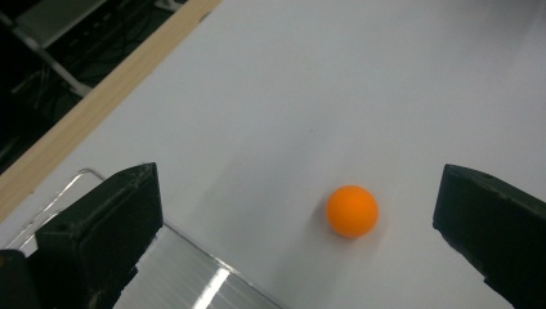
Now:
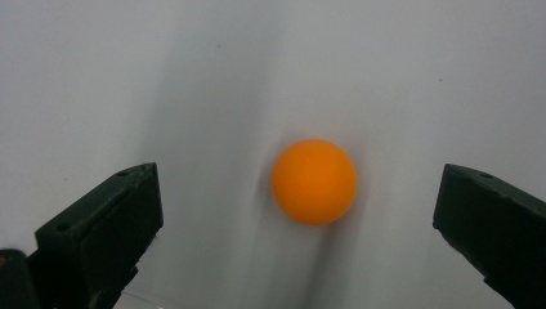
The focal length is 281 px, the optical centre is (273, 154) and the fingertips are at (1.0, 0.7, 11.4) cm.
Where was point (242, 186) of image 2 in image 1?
[303, 209]
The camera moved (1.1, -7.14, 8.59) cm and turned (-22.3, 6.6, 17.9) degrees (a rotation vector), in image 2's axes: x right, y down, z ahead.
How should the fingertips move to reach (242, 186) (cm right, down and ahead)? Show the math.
In image 1: (303, 209)
Lens distortion: small
With the camera's turn undone = (303, 209) rotated by (22.3, -6.6, -17.9) degrees = (269, 93)
Parallax in y = 93 - 186 = -93 px
Pixels from centre = 93 - 154 = -61 px
Depth = (focal length × move down - pixels from centre × move ahead) / parallax = (281 × (-7.14) - (-61) × 8.59) / (-93) = (-2006.34 - (-523.99)) / (-93) = -1482.35 / (-93) = 15.9 cm
Right of the camera = (x - centre x) × depth / focal length = (242 - 273) × 15.9 / 281 = -1.8 cm
Down from the camera = (y - centre y) × depth / focal length = (186 - 154) × 15.9 / 281 = 1.8 cm
Offset = (right, down, depth) - fingertips = (-1.8, 1.8, 15.9) - (1.0, 0.7, 11.4) = (-2.8, 1.1, 4.5) cm
Between the fingers? no
